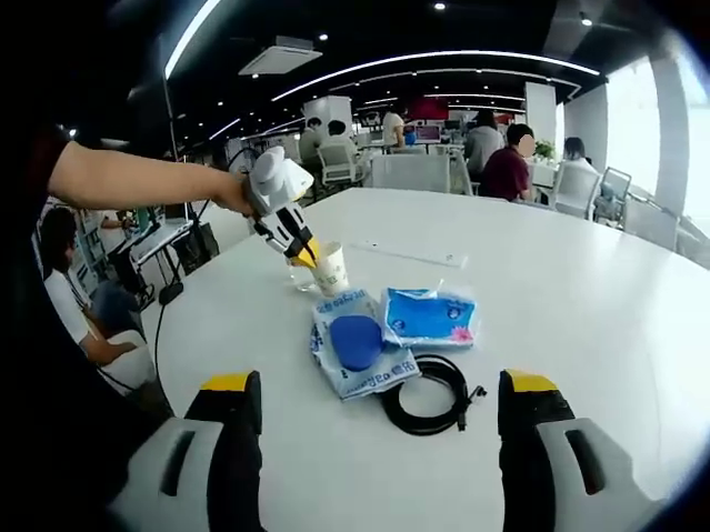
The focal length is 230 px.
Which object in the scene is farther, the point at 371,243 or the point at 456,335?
the point at 371,243

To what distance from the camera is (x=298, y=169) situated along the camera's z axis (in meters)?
0.276

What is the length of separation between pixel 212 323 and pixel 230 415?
0.474 meters

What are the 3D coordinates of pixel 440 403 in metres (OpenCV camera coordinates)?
(0.106, 0.176, 0.248)

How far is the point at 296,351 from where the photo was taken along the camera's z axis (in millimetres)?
361

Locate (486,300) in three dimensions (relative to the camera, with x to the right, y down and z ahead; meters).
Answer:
(0.248, 0.066, 0.394)

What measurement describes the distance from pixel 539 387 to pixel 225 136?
23.874ft

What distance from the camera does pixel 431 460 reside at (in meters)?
0.187

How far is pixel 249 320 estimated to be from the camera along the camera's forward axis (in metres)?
0.441

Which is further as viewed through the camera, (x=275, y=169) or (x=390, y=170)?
(x=390, y=170)

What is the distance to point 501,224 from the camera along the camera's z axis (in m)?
0.671

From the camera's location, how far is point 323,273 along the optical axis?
0.404 meters

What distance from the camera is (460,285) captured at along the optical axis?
1.456 feet

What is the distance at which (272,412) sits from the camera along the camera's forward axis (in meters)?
0.267

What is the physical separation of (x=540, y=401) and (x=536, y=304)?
39.1cm

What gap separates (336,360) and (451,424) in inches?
7.37

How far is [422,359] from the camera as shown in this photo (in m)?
0.313

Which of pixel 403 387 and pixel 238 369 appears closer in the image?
pixel 403 387

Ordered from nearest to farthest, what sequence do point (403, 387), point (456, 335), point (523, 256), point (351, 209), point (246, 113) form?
point (403, 387) < point (456, 335) < point (523, 256) < point (351, 209) < point (246, 113)

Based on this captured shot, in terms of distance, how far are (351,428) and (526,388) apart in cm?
23.3

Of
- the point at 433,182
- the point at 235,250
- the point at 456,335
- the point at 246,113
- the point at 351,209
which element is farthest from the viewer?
the point at 246,113

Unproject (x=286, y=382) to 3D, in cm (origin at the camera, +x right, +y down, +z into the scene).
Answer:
(-10.6, 17.3, 31.0)

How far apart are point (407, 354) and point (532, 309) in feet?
0.893
